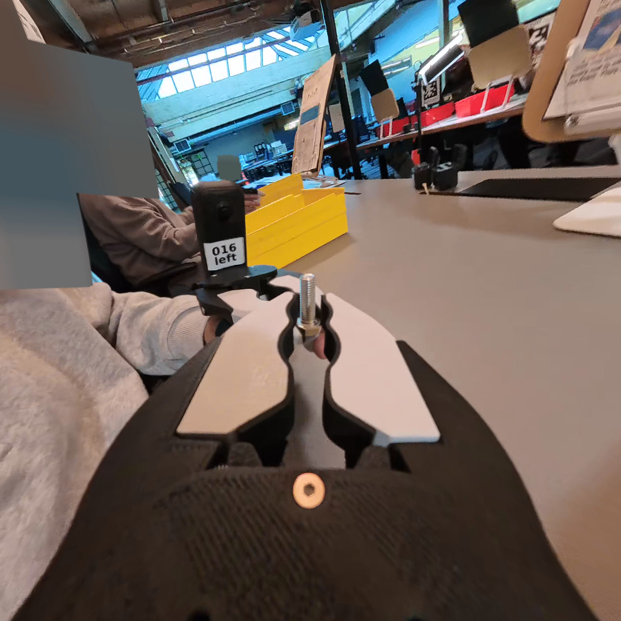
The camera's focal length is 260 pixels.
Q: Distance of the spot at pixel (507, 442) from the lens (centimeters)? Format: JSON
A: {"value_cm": 18.7}
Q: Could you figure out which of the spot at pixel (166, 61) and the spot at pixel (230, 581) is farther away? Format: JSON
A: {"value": "spot at pixel (166, 61)"}
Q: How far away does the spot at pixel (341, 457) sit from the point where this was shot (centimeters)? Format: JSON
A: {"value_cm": 21.5}
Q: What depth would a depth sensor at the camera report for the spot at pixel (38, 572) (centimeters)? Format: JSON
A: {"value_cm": 14.4}
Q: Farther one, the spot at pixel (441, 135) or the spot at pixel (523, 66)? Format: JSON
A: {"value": "spot at pixel (441, 135)"}
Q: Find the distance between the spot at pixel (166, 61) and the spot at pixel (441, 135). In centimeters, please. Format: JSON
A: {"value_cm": 530.2}
